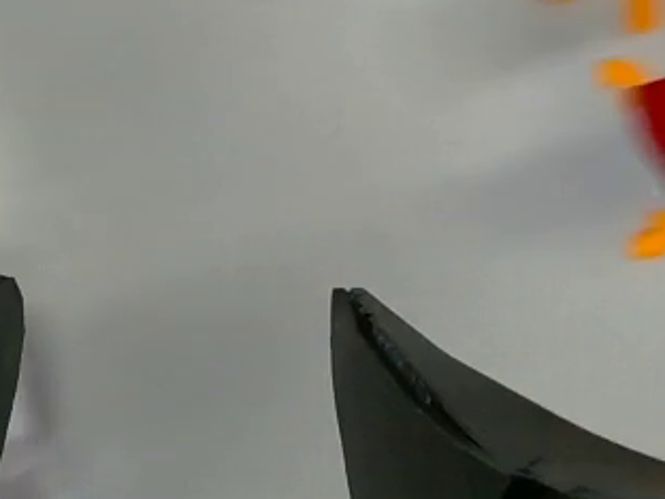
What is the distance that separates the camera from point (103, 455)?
435 mm

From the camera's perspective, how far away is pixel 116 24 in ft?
1.44

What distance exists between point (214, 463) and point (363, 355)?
1.157 ft

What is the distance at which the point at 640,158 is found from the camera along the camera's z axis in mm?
577

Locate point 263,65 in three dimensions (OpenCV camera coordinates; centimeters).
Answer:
(-4.0, -10.6, 47.3)

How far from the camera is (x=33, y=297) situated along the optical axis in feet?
1.38

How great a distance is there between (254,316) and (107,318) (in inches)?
3.25

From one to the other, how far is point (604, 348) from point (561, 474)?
514 millimetres

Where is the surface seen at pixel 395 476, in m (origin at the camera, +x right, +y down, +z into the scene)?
(0.007, 0.028, 0.109)

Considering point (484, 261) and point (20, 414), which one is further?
point (484, 261)

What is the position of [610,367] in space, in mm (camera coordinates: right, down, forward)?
(174, 74, 565)

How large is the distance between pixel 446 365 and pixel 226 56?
0.38 m

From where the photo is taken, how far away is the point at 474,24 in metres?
0.53

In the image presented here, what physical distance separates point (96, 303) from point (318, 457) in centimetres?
15.4

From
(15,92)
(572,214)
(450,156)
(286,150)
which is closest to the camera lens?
(15,92)

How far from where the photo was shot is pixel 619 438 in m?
0.57

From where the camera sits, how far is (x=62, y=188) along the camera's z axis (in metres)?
0.43

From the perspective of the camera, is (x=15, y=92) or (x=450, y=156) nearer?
(x=15, y=92)

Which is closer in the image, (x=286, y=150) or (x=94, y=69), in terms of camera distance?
(x=94, y=69)

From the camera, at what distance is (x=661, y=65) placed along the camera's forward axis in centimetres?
58.6

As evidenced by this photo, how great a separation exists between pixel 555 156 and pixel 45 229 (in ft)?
1.05

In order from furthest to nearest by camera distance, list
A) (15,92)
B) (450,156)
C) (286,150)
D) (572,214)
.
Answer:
(572,214)
(450,156)
(286,150)
(15,92)

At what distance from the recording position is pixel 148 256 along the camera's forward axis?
17.51 inches
